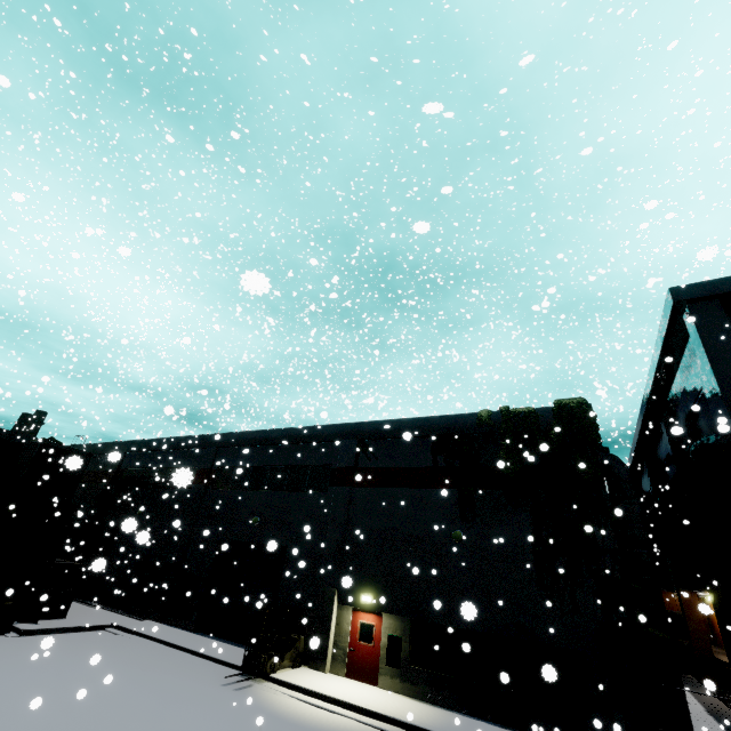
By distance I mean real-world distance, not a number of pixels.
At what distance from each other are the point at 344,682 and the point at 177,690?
19.7ft

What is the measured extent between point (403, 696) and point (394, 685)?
462 mm

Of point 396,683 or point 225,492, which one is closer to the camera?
point 396,683

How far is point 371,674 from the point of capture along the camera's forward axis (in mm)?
14430

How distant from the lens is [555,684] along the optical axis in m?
11.9

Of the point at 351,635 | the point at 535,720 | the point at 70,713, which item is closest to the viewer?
the point at 70,713

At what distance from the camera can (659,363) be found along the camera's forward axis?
1909 cm

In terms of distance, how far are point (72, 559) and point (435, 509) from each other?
90.5 ft

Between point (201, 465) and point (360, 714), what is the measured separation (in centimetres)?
1736

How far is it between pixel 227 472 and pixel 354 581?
1143 cm

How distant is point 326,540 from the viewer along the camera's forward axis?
1797cm

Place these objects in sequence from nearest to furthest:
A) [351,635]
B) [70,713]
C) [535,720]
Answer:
1. [70,713]
2. [535,720]
3. [351,635]

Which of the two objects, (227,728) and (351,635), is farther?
(351,635)

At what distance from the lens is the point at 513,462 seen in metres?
15.2

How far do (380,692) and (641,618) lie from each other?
12536mm

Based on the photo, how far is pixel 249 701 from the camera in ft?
28.0

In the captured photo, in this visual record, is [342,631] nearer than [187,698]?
No

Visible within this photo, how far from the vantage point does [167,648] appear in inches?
643

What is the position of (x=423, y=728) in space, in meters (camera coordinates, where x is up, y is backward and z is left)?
(-10.91, -11.00, -1.74)

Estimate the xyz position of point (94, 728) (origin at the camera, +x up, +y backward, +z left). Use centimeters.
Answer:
(-915, -923, 685)

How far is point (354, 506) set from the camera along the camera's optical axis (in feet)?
59.4

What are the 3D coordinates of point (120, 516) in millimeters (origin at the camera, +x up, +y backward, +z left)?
(-10979, -26516, 17774)

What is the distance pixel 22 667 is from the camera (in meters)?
12.4
